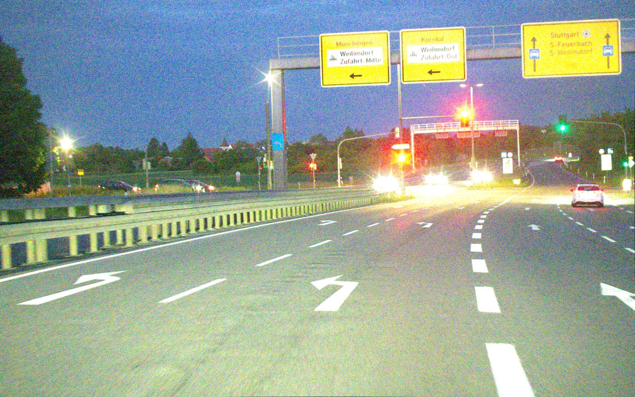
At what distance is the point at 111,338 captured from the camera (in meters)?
11.1

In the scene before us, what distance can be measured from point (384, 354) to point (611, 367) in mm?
2005

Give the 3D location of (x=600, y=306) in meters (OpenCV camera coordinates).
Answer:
(3.77, 1.47, 15.00)

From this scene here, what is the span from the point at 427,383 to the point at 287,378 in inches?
43.3

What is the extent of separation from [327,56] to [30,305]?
35830 millimetres

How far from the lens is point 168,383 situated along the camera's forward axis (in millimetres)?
8663

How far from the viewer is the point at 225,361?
9.69 m

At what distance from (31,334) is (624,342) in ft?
19.6

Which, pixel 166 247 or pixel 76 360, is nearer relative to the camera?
pixel 76 360

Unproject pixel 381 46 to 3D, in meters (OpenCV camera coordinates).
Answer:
(2.83, -6.29, 48.50)

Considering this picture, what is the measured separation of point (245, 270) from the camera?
779 inches

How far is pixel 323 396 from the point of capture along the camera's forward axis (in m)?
8.17

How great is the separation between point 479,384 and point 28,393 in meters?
3.42

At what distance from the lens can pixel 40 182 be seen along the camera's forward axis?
7738cm

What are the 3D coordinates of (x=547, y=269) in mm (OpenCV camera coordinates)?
(4419, 1415, 21605)

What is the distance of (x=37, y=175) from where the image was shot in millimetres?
78222

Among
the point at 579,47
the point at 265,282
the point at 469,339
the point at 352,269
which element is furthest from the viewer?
the point at 579,47

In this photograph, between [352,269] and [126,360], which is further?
[352,269]

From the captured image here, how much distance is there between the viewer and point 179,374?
9.18m

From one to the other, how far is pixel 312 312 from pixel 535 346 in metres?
3.23

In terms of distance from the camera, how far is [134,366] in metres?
9.48

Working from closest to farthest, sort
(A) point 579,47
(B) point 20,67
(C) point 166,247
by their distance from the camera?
(C) point 166,247
(A) point 579,47
(B) point 20,67

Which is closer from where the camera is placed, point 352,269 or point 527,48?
point 352,269
